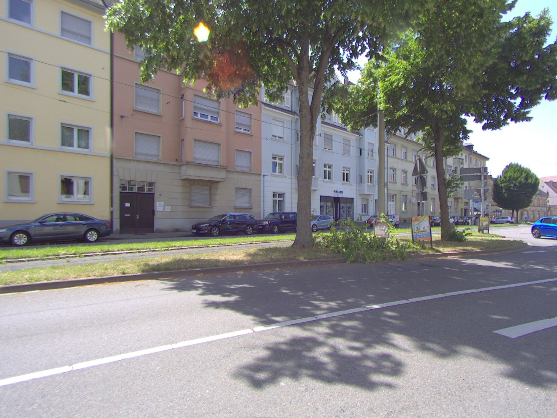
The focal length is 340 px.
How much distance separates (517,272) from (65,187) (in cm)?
2567

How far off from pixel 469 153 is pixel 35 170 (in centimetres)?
7884

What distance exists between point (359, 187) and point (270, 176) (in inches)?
583

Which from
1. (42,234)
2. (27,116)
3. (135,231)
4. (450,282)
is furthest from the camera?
(135,231)

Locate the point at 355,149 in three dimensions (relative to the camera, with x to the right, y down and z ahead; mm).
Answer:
(9427, -6971, 42259)

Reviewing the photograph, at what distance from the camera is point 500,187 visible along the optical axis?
72310 millimetres

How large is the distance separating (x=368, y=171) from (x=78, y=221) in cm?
3448

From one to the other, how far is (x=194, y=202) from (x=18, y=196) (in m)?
10.9

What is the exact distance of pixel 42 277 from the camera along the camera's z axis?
6426 millimetres

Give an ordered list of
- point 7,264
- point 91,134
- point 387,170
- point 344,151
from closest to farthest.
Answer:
point 7,264, point 91,134, point 344,151, point 387,170

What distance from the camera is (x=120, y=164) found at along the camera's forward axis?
21832 millimetres

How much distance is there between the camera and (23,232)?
1460cm

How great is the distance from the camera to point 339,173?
3968 cm

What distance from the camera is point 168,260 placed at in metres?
8.75

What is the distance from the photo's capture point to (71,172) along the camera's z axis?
65.0ft

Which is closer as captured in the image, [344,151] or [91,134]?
[91,134]

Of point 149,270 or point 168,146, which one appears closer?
point 149,270

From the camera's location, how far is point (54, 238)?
50.3 feet

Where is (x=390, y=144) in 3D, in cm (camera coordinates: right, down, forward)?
(1578, -874, 4903)

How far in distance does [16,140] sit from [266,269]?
1754 cm

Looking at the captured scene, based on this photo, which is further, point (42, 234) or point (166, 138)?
point (166, 138)

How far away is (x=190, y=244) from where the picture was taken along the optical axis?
14467mm

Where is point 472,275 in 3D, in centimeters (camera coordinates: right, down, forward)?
(467, 153, 839)
